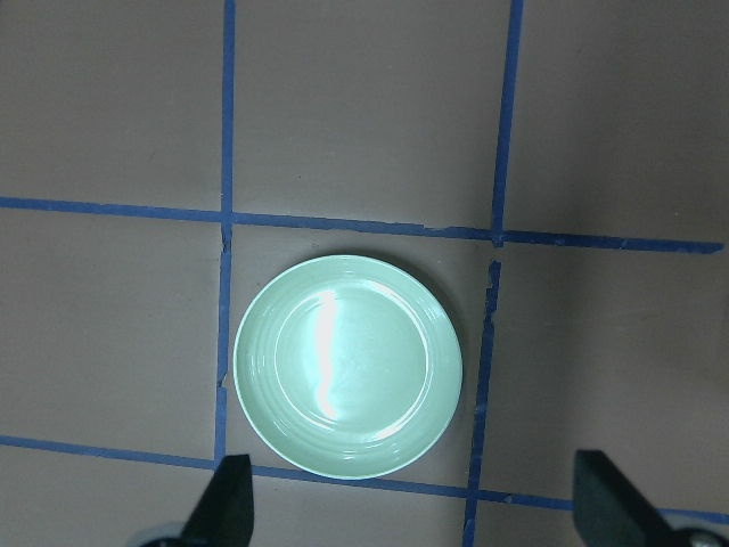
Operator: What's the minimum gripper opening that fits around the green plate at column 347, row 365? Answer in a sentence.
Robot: The estimated width of the green plate at column 347, row 365 is 0.206 m.
